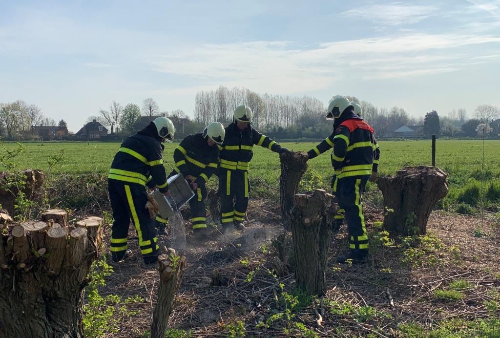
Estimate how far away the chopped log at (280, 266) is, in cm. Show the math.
Endpoints: (274, 256), (286, 275)
Actual span ≈ 27.5 cm
Span in pixels = √((286 − 274)² + (275 − 256)²) = 22 px
Focal length ≈ 390 px
Distance = focal length × actual span ÷ span in pixels = 390 × 27.5 ÷ 22 = 487.5 cm
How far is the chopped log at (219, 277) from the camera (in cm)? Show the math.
Endpoints: (211, 278), (228, 278)
Actual span ≈ 21.1 cm
Span in pixels = 228 − 211 = 17 px
Distance = focal length × actual span ÷ span in pixels = 390 × 21.1 ÷ 17 = 484.1 cm
